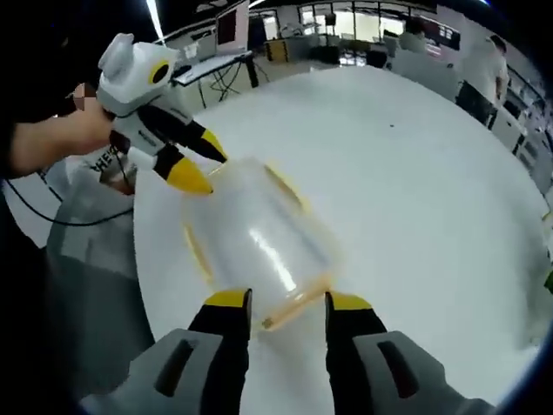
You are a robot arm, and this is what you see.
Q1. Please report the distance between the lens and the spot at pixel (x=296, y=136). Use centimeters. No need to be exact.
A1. 35

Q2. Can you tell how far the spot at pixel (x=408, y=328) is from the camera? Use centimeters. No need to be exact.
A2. 13

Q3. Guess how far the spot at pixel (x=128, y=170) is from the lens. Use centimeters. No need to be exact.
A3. 60

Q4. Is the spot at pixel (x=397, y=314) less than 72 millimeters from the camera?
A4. No

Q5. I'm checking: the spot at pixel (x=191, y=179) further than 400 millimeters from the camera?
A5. No

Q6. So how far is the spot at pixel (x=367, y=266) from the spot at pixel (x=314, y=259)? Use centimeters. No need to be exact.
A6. 6

